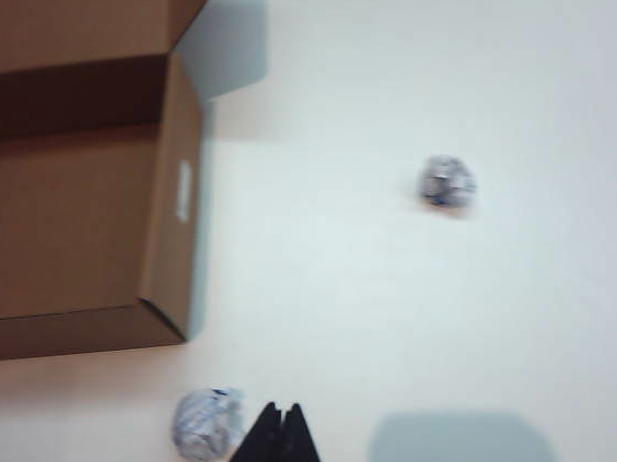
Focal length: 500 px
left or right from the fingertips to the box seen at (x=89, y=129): left
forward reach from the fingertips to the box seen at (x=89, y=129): 306 millimeters
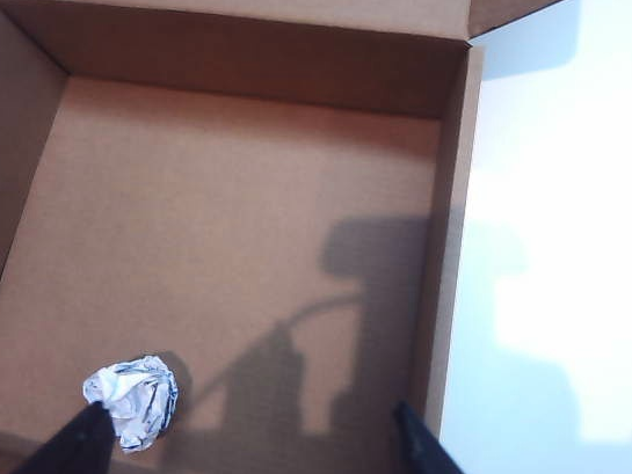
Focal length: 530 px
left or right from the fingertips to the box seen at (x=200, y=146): left
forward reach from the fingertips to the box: 172 millimeters
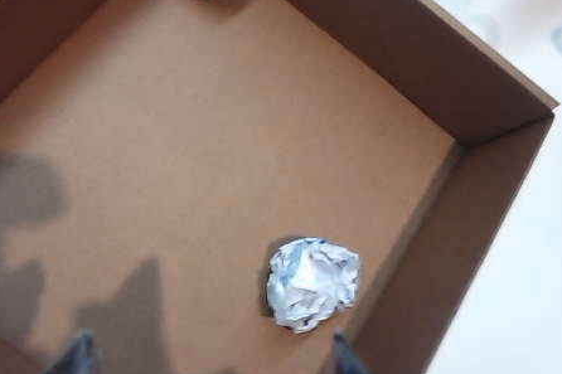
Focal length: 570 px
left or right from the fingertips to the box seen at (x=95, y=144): left
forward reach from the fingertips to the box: 148 millimeters
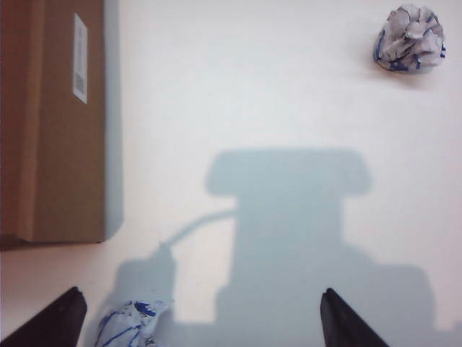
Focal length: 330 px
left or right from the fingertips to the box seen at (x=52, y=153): left
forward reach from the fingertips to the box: 50 millimeters
